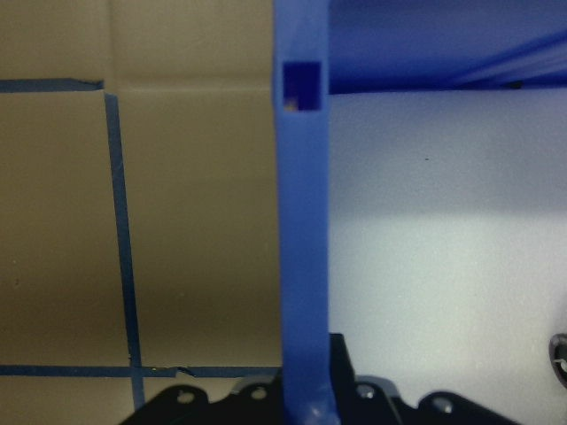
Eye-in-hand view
which one is more distant the point at 449,223 or the wall at 301,265
Tell me briefly. Looks like the point at 449,223.
which one is more distant the point at 539,201 or the point at 233,308
Tell me briefly. Looks like the point at 233,308.
What distance separates the point at 421,282 from the camera? Tell me briefly. Depth: 29.8 cm.
From where this photo was taken, how far away is the point at 151,88? Tell me briefly. Estimated at 31.3 cm.
please estimate depth for the point at 479,204
Tell me briefly. Looks like 28.8 cm.
Estimate the real-world distance between the point at 151,88 and the wall at 301,265. Tell me briefly. Around 26.5 cm.
